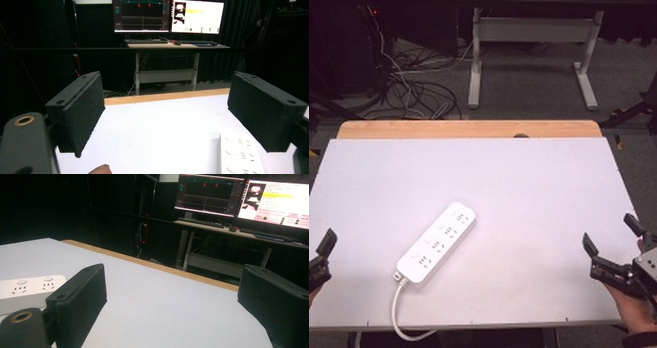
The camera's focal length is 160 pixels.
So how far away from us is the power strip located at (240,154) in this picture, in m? 0.30 meters.
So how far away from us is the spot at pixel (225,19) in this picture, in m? 2.48 meters.
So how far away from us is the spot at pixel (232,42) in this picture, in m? 2.63 meters.
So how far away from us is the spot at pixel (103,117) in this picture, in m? 0.46 meters.
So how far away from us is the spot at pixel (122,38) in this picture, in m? 2.04 meters.
